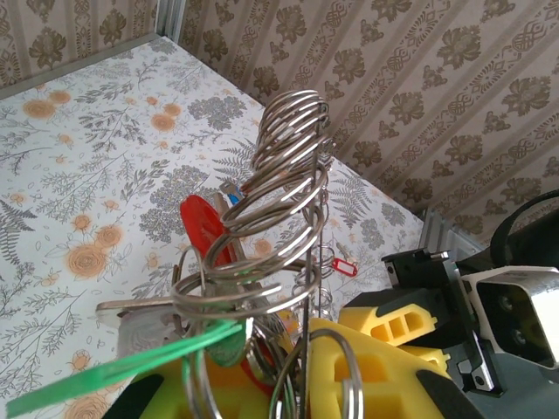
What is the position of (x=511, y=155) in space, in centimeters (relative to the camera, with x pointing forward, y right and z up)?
(64.0, 43.5, 10.3)

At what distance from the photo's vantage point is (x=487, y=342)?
213mm

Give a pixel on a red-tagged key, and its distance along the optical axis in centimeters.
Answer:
(346, 268), 58.3 centimeters

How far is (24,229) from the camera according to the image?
41.4 centimetres

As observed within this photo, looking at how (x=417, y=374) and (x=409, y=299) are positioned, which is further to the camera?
(x=409, y=299)

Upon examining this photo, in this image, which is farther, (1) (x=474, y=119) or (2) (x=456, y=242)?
(2) (x=456, y=242)

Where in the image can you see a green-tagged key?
(131, 367)

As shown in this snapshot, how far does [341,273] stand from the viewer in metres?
0.57

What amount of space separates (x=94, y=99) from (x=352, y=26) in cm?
47.4

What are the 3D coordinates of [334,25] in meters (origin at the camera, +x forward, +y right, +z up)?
(0.634, 0.098, 0.346)

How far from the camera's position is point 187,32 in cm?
78.3

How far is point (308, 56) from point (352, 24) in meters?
0.11

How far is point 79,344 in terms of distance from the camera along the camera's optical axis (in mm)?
372

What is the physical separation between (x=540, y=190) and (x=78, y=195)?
807mm

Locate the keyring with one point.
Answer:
[288,148]

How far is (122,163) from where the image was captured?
52.2cm

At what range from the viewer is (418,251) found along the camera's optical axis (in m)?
0.25

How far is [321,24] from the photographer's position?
64.3cm

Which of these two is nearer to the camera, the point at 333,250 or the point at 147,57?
the point at 333,250

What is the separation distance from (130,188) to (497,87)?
24.76 inches
